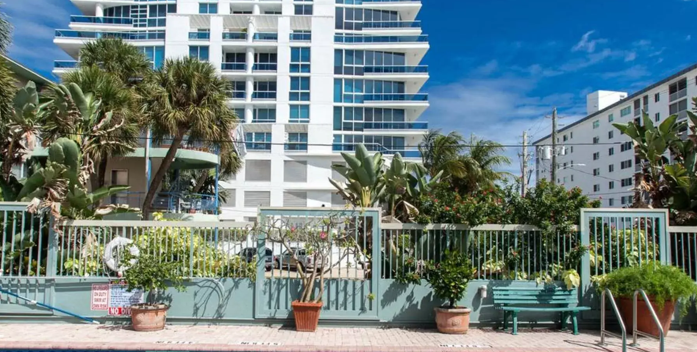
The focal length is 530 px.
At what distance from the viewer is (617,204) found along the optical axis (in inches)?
2491

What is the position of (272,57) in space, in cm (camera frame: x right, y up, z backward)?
(-683, 1057, -4798)

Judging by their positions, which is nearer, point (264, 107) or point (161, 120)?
point (161, 120)

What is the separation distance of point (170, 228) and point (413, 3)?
43.2 metres

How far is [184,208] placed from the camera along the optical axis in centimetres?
2336

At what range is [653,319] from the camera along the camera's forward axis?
8744mm

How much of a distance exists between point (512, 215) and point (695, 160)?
5133 mm

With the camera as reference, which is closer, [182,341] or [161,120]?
[182,341]

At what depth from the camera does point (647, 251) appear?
34.3ft

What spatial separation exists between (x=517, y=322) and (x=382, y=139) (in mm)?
37499

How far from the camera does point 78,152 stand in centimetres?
1106

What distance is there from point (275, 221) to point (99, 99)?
25.7ft

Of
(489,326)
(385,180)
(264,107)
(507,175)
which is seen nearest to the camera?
(489,326)

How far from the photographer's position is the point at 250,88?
47007 millimetres

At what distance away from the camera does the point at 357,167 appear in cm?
1179

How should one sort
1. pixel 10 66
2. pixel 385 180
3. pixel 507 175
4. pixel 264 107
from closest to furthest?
pixel 385 180, pixel 10 66, pixel 507 175, pixel 264 107

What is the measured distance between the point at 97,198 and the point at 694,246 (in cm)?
1247

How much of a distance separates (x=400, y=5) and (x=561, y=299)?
43.5 meters

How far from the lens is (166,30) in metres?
47.2

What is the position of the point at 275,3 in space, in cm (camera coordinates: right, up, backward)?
(-660, 1549, -4870)

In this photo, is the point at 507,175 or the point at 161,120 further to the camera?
the point at 507,175

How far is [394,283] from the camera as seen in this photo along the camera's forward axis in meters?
10.2

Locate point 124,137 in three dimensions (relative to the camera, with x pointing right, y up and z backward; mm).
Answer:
(-7239, 1221, -17143)
